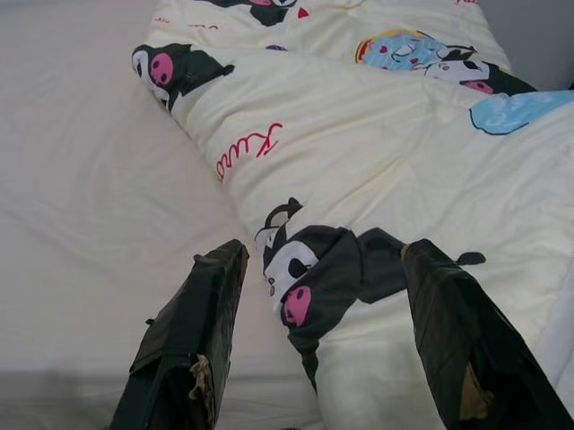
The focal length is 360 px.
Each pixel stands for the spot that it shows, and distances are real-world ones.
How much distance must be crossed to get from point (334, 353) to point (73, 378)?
264mm

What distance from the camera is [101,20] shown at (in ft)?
2.71

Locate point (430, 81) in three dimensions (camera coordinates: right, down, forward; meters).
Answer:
(0.154, -0.137, 0.385)

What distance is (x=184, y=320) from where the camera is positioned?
0.07 metres

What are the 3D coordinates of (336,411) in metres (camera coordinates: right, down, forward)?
(0.036, 0.144, 0.255)

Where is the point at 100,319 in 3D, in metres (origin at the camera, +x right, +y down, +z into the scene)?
(-0.192, 0.114, 0.373)

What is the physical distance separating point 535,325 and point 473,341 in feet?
0.63

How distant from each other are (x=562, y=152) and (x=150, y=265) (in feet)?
1.32

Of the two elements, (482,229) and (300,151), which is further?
(300,151)

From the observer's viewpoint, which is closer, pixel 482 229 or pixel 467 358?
pixel 467 358

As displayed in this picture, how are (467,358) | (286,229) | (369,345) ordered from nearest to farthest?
(467,358) < (369,345) < (286,229)

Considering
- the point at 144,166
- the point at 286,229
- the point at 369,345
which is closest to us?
the point at 369,345

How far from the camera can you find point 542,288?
0.23 metres

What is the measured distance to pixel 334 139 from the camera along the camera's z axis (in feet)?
1.19

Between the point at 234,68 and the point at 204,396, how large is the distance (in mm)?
416

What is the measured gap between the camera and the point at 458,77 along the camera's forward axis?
0.50 metres

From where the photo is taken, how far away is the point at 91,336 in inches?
14.30

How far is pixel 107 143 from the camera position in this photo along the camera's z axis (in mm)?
539

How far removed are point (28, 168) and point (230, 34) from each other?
1.236 ft

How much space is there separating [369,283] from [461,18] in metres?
0.56

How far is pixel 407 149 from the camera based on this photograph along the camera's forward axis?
1.101 ft

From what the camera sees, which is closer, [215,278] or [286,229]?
[215,278]

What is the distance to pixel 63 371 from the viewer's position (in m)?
0.35
